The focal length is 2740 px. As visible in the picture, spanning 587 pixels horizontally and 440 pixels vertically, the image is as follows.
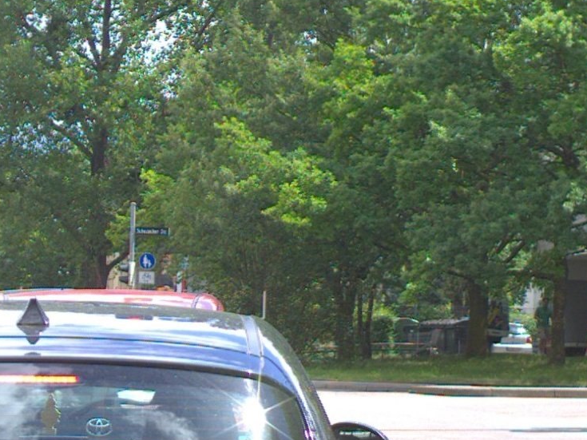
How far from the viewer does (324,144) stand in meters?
76.6

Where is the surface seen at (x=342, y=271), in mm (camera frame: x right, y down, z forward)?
(1252, 1327, 70680)

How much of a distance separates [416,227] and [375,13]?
6.59 metres

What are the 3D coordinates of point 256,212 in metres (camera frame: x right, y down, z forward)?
(-0.94, -0.21, 70.12)

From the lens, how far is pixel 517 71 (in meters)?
60.0

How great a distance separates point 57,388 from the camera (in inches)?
209

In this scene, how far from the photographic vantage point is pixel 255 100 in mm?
74039

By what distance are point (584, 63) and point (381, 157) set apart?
5.98 meters

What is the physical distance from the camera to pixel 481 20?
2387 inches

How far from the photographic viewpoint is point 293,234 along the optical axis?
6879 centimetres

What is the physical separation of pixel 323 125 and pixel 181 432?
6428 cm

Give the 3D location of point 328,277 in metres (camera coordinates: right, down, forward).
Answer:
(0.91, 1.47, 70.49)

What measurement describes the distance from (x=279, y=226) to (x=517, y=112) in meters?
11.6

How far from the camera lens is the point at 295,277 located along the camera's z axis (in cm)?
7116

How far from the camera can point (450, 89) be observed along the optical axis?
64.8 meters

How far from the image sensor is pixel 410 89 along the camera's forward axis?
6523 cm
